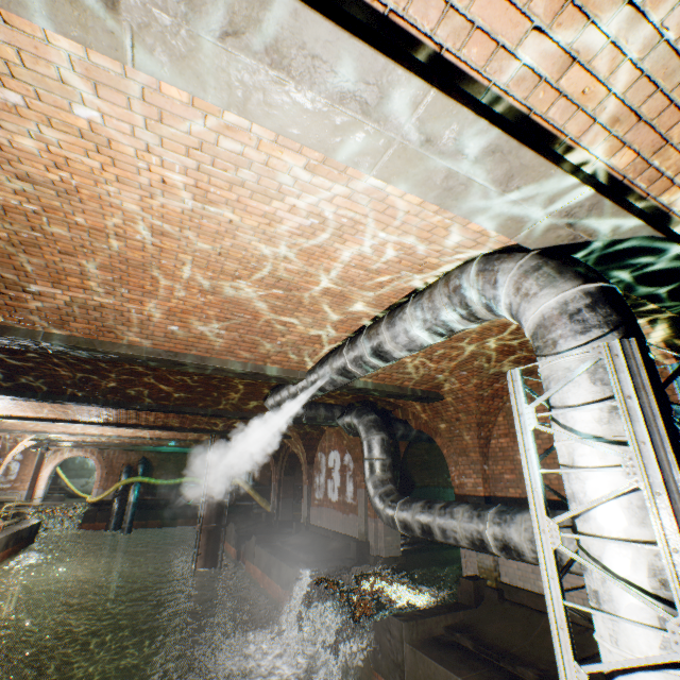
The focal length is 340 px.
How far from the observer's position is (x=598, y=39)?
1593 millimetres

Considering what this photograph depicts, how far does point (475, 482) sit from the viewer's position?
7.61 metres

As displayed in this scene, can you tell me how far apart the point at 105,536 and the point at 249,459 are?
11449 millimetres

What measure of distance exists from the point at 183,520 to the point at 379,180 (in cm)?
3258

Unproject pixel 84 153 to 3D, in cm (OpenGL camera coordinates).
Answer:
(-177, 129, -235)

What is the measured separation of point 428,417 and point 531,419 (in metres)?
6.54

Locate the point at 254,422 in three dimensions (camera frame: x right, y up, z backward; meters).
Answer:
(-3.58, -3.45, -14.23)

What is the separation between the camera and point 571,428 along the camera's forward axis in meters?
2.07

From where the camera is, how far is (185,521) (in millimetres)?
27625

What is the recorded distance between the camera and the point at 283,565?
11.1 meters

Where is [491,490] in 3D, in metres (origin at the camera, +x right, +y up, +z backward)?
(3.33, -3.31, -7.48)

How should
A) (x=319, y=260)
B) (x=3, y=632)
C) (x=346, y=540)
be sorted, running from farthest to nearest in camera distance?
(x=3, y=632), (x=346, y=540), (x=319, y=260)

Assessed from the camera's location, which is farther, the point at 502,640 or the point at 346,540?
the point at 346,540

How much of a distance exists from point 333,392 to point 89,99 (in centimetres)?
805

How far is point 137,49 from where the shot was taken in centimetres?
144

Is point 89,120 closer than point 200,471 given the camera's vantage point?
Yes

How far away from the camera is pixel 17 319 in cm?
445

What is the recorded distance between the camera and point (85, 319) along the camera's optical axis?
458 cm

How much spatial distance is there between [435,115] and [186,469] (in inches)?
1374

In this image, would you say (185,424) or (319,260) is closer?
(319,260)

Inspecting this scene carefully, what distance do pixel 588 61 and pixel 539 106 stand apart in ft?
0.80

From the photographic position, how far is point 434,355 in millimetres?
6227

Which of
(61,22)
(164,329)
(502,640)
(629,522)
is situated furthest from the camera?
(502,640)
